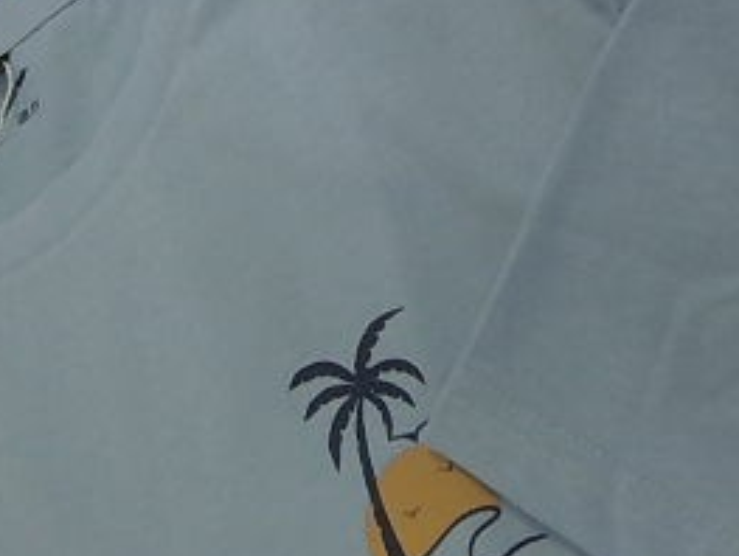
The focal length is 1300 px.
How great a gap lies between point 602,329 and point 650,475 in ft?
0.113

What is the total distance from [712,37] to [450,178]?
2.98 inches

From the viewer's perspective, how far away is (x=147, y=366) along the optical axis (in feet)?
1.250

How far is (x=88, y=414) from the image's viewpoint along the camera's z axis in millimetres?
390

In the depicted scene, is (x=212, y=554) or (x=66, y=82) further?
(x=66, y=82)

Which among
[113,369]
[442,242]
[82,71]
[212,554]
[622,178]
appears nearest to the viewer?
[622,178]

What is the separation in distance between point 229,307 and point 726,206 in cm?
14.3

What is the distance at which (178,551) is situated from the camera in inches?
14.39

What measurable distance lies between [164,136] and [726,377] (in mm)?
185

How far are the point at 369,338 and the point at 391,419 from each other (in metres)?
0.022

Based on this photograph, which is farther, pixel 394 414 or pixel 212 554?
pixel 212 554

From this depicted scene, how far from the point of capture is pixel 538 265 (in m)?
0.317

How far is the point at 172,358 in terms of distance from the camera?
376mm

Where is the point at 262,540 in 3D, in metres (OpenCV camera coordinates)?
(-0.028, 0.068, 0.351)

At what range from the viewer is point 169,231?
1.261ft

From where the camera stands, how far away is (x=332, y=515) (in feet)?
1.118

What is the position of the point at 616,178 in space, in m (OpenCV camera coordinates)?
(0.059, -0.024, 0.310)

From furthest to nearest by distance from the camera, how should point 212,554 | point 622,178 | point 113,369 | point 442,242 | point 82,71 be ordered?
point 82,71 > point 113,369 > point 212,554 > point 442,242 > point 622,178

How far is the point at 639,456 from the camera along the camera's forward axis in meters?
0.298

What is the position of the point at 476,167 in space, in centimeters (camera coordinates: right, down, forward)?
(2.7, -2.8, 33.2)

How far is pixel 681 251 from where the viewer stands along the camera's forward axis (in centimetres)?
29.9

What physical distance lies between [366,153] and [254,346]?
0.062 meters

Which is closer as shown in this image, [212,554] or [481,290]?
[481,290]
